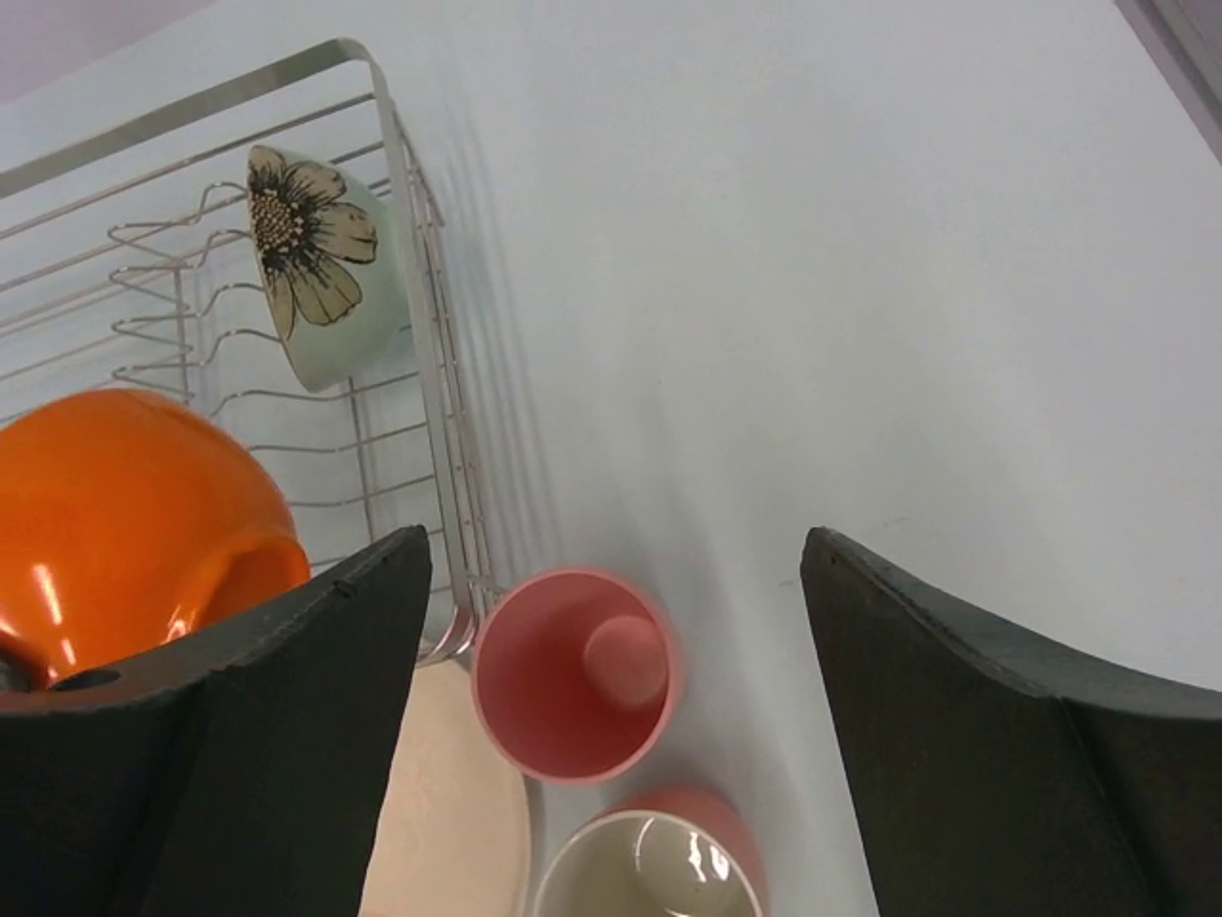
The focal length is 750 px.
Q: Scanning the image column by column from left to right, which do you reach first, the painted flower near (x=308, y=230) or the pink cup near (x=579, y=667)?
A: The painted flower.
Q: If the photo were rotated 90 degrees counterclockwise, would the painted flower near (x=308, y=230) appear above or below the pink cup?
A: Below.
